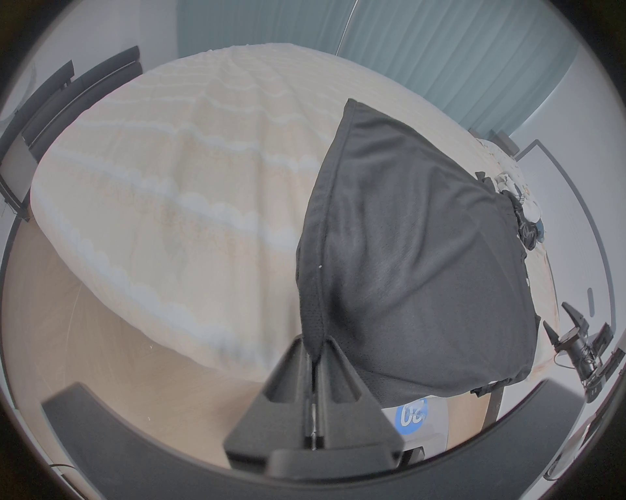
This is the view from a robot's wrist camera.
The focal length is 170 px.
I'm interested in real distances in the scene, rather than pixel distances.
Query: I'd like to know the distance between the spot at pixel (258, 229) and the spot at pixel (245, 140).
Result: Around 0.11m, point to point.
Query: How far back from the lens is the spot at pixel (429, 285)?
Result: It's about 0.13m away.
Query: Distance of the spot at pixel (245, 140) from camera < 0.082m? Answer yes or no.
Result: no
Query: What is the distance between the camera and the spot at pixel (424, 125)?
Result: Close to 0.37m.
